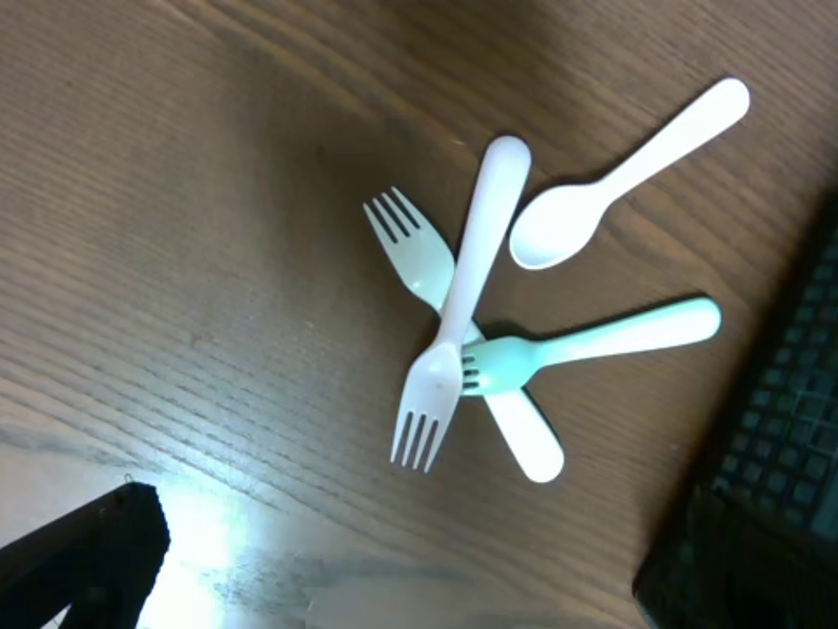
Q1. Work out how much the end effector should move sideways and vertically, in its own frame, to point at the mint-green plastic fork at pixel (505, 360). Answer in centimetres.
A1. 4.0cm right, 6.4cm down

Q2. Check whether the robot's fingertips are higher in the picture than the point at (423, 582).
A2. yes

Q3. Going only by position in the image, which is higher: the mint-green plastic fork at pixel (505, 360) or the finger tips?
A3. the mint-green plastic fork at pixel (505, 360)

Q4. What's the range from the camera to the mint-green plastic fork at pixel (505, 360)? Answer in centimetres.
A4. 26.5cm

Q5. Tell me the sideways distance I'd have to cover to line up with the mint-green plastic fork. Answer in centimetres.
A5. 4.0cm right

